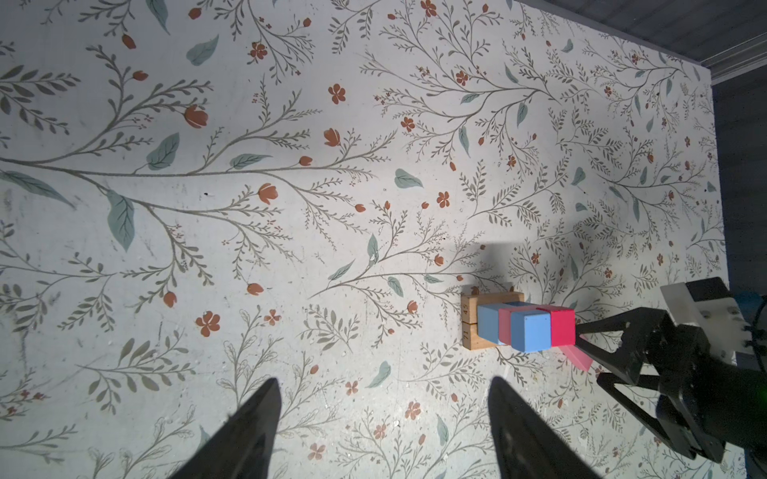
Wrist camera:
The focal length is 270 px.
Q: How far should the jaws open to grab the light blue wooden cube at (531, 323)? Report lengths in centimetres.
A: Just about 3.4 centimetres.
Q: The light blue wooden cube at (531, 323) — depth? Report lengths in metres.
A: It's about 0.224 metres away.
